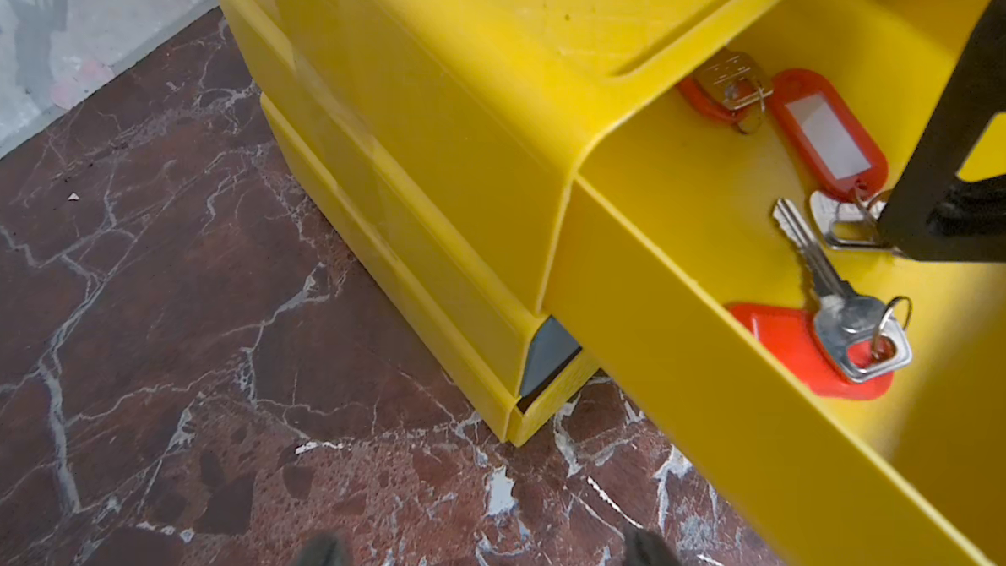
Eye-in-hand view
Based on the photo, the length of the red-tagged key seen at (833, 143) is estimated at 5 centimetres.
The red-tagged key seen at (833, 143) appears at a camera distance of 18 centimetres.
